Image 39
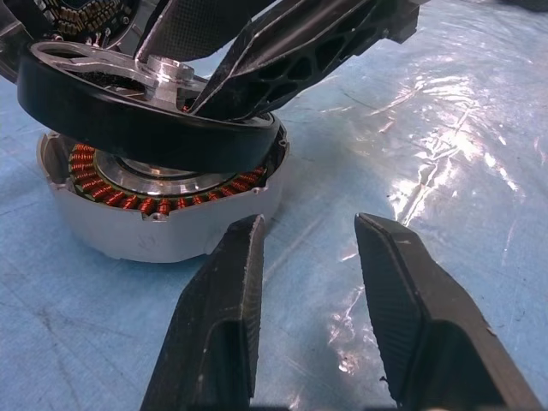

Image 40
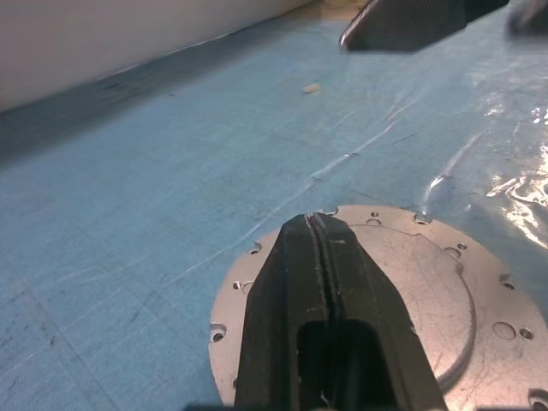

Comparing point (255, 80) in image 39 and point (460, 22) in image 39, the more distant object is point (460, 22) in image 39.
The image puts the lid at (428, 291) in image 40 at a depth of 100 millimetres.
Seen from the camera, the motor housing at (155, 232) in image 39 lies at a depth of 105 millimetres.
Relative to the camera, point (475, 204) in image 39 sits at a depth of 173 millimetres.
